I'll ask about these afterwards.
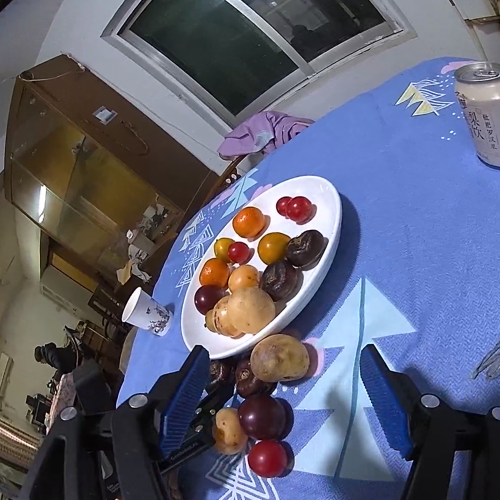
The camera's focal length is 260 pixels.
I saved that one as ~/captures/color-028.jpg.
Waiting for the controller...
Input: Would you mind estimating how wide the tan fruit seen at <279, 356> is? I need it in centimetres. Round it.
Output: 5
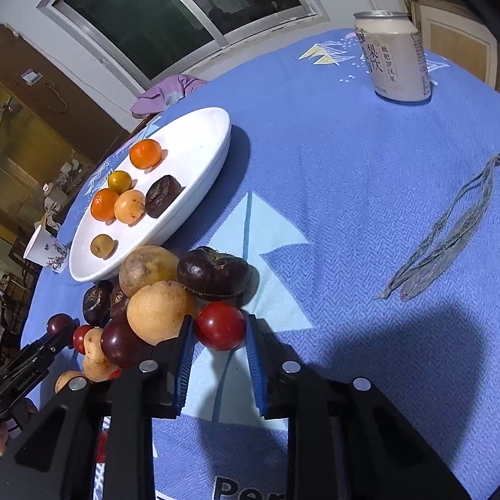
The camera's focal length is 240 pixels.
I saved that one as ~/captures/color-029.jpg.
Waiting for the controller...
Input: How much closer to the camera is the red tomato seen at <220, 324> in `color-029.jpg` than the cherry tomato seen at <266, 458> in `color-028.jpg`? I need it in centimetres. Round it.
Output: 5
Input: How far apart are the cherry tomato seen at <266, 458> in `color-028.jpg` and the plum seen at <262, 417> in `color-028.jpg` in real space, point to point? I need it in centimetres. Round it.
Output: 3
